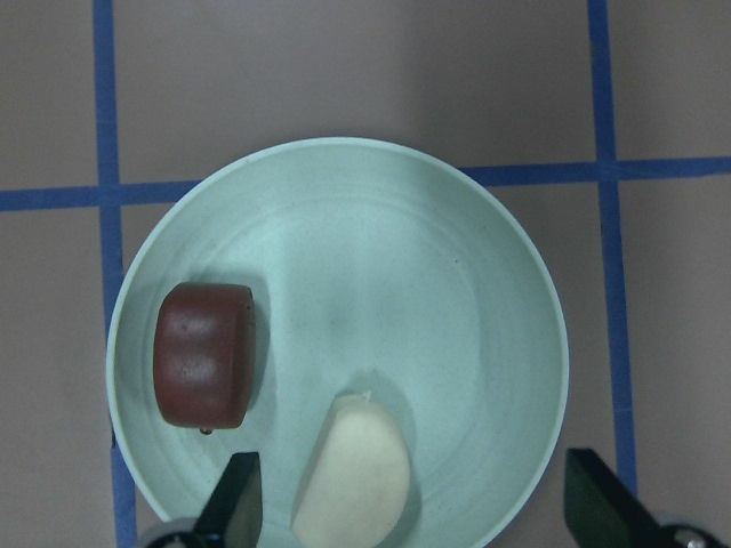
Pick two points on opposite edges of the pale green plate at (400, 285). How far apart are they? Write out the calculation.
True size: about 19.6 cm
Edge pixels: (109, 343), (565, 343)
Size in pixels = 565 - 109 = 456 px
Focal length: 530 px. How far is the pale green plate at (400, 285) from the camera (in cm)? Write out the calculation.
Distance = focal length * true size / size in pixels = 530 * 19.6 / 456 = 22.8 cm
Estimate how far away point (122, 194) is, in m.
0.249
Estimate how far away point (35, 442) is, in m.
0.247
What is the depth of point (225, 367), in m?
0.211
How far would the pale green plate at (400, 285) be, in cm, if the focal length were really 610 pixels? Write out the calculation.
Distance = focal length * true size / size in pixels = 610 * 19.6 / 456 = 26.2 cm
